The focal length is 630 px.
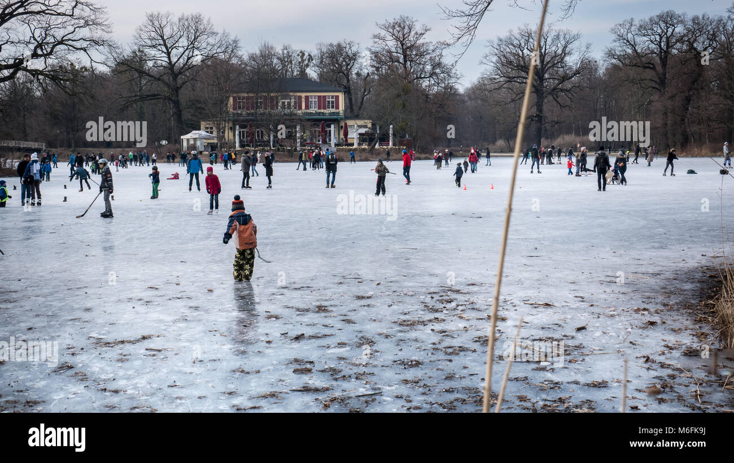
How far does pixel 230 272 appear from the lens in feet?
32.0

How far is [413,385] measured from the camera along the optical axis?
188 inches

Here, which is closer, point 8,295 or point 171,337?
point 171,337

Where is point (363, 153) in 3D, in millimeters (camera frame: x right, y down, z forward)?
(-371, -7883, 64062)

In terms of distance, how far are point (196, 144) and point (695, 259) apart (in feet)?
200

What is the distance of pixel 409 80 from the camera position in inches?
2911

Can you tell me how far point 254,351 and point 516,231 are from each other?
30.7ft

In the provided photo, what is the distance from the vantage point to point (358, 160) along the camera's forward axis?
62.2 meters

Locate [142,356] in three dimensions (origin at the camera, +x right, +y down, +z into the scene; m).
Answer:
(-1.98, 1.10, 5.58)

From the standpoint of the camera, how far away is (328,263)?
34.0 feet

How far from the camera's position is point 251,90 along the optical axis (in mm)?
65938

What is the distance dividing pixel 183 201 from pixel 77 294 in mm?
13543

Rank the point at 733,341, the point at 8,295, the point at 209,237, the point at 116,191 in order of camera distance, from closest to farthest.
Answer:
the point at 733,341 → the point at 8,295 → the point at 209,237 → the point at 116,191

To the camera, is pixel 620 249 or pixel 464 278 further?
pixel 620 249

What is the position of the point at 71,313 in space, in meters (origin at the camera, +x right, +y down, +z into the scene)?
(-3.31, 0.92, 7.10)

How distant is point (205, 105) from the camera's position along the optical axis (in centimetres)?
6638

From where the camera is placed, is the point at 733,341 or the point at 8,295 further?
the point at 8,295

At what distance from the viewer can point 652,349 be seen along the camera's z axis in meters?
5.70

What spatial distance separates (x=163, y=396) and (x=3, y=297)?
4596 mm

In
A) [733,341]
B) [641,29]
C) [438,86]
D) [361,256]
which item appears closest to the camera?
[733,341]

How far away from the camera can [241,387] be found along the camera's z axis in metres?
4.76

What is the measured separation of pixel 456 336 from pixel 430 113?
6918 centimetres

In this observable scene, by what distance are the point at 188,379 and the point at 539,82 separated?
7544 centimetres
